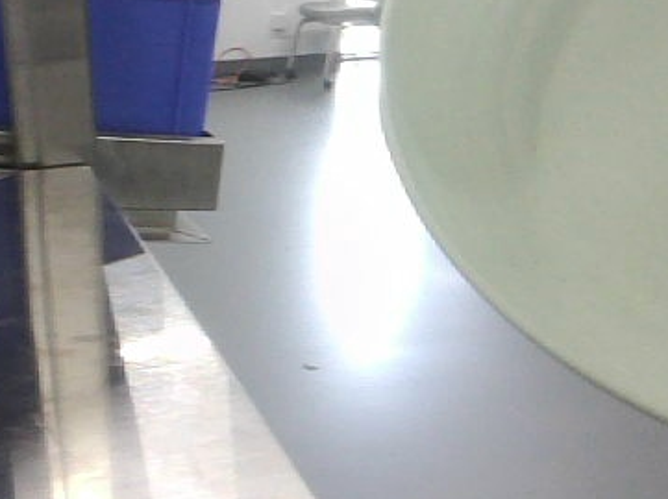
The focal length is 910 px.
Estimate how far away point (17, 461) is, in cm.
35.7
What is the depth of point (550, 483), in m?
1.666
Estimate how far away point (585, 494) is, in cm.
161.6
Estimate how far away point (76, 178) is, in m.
0.771
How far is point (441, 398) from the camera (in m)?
1.935
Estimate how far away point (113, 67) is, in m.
0.839
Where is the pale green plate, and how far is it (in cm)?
(583, 73), 24.1 cm
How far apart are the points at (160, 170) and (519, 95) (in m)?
0.632
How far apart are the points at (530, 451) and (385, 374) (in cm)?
38.5
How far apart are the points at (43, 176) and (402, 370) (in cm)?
138.1
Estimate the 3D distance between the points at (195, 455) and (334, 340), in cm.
190.6
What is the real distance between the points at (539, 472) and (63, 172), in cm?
123.0
